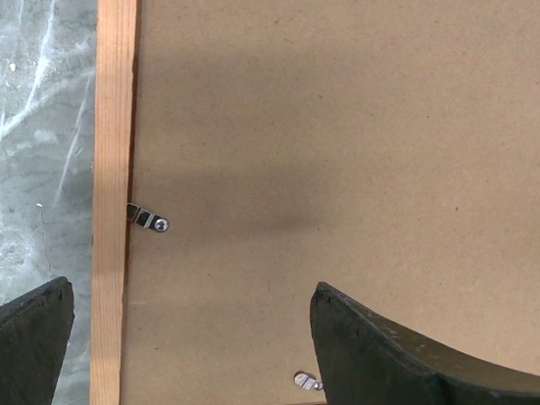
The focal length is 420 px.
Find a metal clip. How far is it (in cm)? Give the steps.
Position in the image: (141, 216)
Opposite edges: (128, 211), (167, 228)
Span in the image = √((167 - 128)² + (228 - 211)²) = 43 px
Real span ≈ 2.1 cm
Depth = focal length · real span / span in the image = 420 · 2.1 / 43 = 20.5 cm
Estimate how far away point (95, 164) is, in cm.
18.7
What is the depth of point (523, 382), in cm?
6.4
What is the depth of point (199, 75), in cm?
18.8
